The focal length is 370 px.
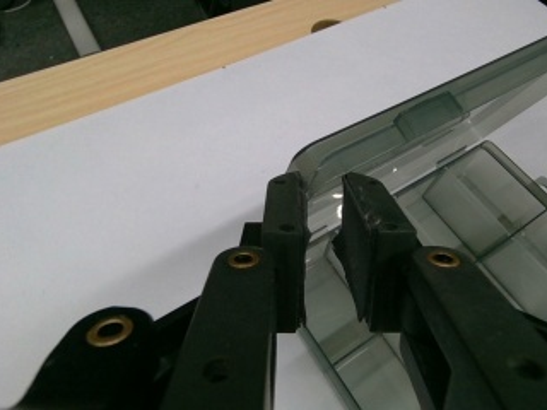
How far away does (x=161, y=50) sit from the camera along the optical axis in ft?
1.31

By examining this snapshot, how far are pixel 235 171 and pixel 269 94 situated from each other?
90mm

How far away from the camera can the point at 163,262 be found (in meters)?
0.26

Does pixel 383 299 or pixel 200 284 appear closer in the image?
pixel 383 299

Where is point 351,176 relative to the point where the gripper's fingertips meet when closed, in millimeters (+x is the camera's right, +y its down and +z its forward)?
(6, -16, -3)

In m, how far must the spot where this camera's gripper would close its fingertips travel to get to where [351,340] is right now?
0.15

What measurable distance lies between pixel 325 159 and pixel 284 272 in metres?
0.04

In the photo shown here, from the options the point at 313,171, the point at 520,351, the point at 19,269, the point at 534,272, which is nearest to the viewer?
the point at 520,351

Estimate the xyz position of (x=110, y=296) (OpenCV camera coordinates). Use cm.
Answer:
(-10.6, 6.0, 24.8)

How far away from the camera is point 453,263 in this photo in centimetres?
7.1

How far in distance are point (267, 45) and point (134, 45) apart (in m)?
0.14

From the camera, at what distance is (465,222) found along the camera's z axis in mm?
259

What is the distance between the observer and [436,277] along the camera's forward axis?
2.66 inches

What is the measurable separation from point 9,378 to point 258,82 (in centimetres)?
28.6

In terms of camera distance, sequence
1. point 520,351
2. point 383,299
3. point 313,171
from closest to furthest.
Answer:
point 520,351 < point 383,299 < point 313,171

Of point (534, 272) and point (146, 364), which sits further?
point (534, 272)

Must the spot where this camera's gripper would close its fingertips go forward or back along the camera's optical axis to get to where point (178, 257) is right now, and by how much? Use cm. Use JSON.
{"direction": "forward", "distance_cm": 15.1}

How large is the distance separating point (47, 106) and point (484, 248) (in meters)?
0.39

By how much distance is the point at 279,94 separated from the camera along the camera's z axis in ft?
1.12

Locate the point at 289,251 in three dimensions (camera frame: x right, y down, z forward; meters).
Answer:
(0.004, 0.010, 0.082)

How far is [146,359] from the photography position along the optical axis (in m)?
0.06

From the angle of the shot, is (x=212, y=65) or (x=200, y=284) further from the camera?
(x=212, y=65)

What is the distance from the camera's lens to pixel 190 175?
0.30 metres

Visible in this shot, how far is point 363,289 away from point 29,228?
0.875 ft

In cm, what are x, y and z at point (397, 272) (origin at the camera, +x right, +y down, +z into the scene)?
(2.8, 1.5, 8.1)

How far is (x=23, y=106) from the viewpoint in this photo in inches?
13.92

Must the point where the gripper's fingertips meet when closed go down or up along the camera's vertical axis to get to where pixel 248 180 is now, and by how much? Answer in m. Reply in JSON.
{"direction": "up", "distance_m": 0.027}
